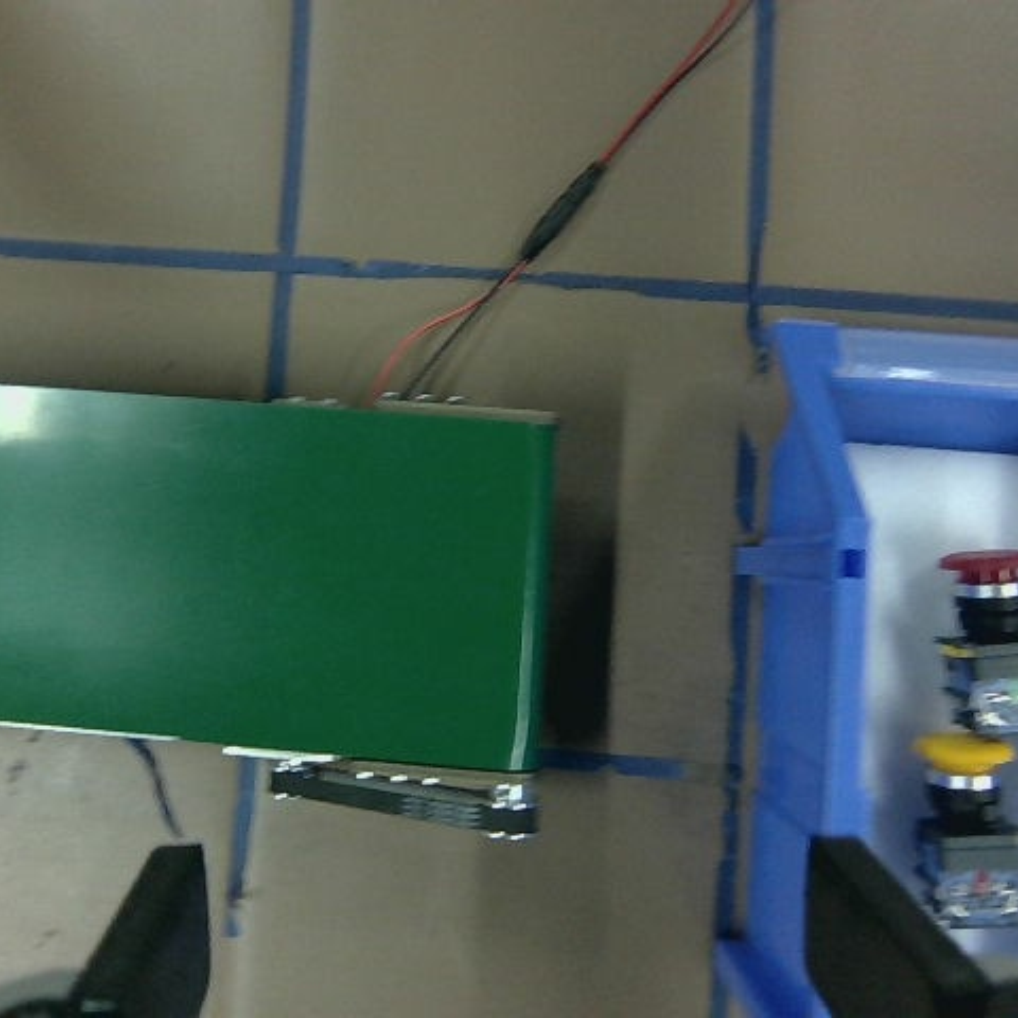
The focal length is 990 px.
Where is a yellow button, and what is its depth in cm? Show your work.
Position in the image: (963, 753)
Edge pixels: (921, 755), (1014, 755)
Apparent size = 1014 − 921 = 93 px
True size ≈ 3.8 cm
Depth = focal length × true size ÷ apparent size = 990 × 3.8 ÷ 93 = 40.5 cm
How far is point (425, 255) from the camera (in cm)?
50.3
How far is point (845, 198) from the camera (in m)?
0.494
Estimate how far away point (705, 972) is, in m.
0.480
